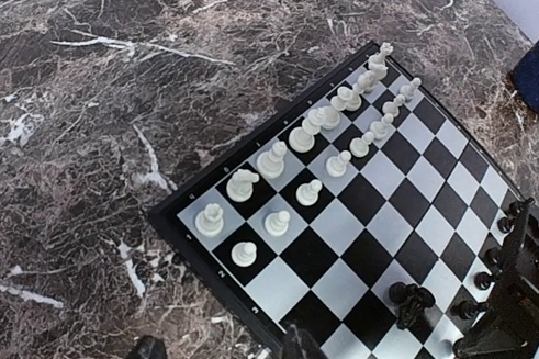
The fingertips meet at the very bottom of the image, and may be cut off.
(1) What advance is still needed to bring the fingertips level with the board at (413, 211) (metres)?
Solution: 0.164 meters.
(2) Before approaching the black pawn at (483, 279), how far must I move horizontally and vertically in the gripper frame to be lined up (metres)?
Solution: Right 0.213 meters / down 0.106 meters.
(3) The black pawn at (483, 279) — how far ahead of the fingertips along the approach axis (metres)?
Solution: 0.116 meters.
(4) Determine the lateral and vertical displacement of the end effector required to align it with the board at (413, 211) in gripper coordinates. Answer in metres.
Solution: Right 0.152 meters / down 0.066 meters.
